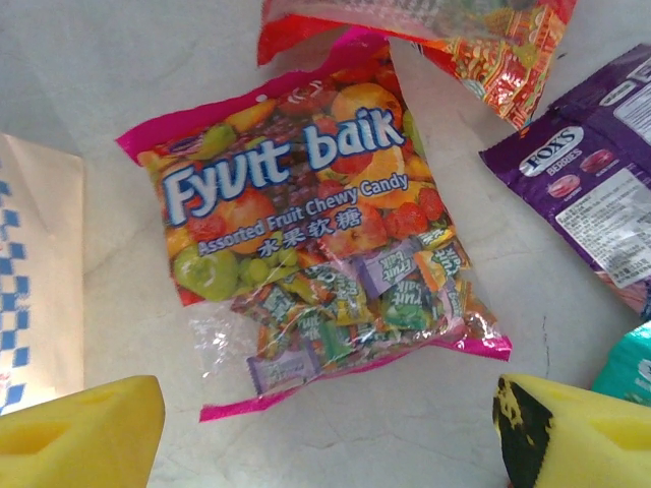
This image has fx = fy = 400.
### Along the camera's axes (x right, y down, z forward), how many inches is the purple packet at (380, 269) from the gripper's fingertips in x, in y, and in z? Make each value positive if it lies on that axis's positive side of the fingertips.
(1.4, -0.8, 6.1)

